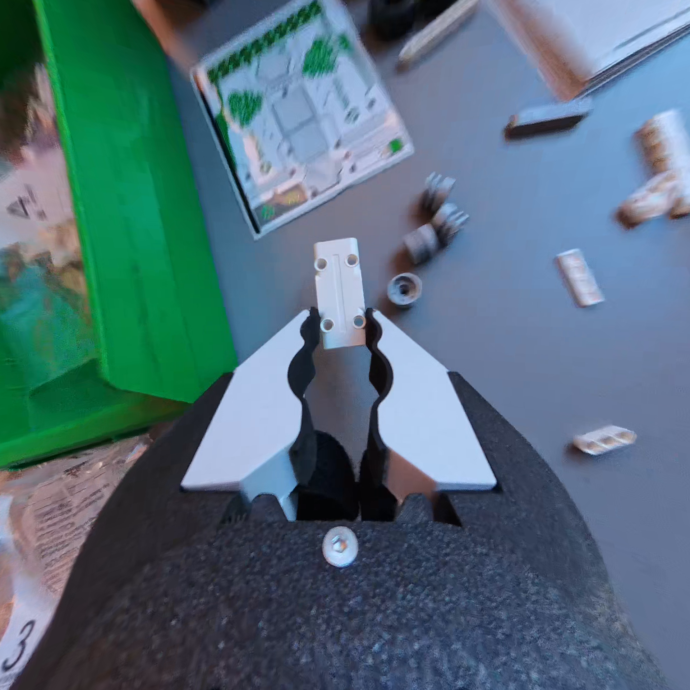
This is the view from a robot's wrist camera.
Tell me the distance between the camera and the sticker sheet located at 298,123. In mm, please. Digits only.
200
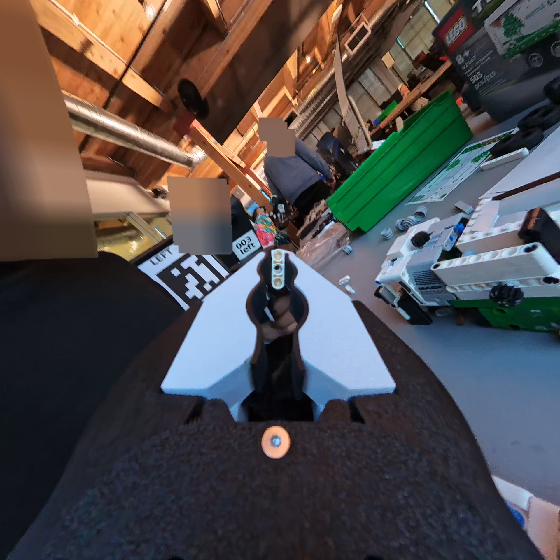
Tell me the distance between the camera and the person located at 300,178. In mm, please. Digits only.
2030
